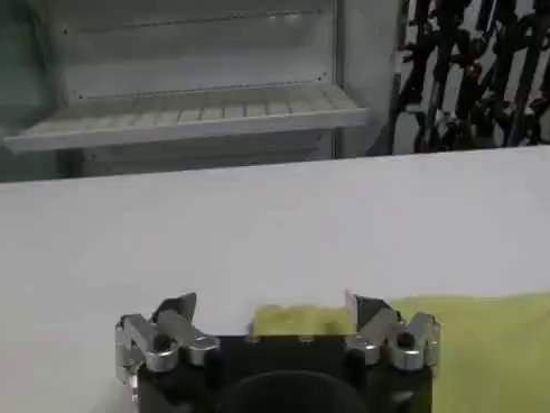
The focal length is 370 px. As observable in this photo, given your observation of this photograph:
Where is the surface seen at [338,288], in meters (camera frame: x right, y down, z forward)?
(0.045, 0.059, 0.269)

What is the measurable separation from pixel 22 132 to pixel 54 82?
0.300 m

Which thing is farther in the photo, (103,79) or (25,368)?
(103,79)

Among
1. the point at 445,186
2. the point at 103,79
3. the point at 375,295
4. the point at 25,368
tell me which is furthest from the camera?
the point at 103,79

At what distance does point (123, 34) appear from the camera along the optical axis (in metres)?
1.118

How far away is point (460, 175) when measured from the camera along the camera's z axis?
0.430m

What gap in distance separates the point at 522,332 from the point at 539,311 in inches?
1.03

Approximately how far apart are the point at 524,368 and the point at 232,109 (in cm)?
89.7

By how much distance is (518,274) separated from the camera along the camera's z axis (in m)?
0.279

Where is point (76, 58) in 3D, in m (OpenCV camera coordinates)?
(-0.629, -0.467, 1.129)

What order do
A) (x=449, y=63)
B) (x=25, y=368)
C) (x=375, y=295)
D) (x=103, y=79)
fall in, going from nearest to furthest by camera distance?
(x=25, y=368), (x=375, y=295), (x=449, y=63), (x=103, y=79)

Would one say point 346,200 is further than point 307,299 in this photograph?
Yes

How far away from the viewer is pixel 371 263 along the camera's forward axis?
295mm

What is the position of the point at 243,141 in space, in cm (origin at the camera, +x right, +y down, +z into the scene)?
(-10.9, -21.9, 125.8)

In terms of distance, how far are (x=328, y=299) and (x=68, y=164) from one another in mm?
1224

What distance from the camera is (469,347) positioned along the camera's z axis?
22.1cm

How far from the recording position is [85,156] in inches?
48.43

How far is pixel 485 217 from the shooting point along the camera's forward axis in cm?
35.2

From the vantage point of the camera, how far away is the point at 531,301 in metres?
0.254

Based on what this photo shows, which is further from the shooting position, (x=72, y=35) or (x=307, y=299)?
(x=72, y=35)

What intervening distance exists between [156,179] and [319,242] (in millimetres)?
234

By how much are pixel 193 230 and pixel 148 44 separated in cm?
100.9

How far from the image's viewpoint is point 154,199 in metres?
0.404
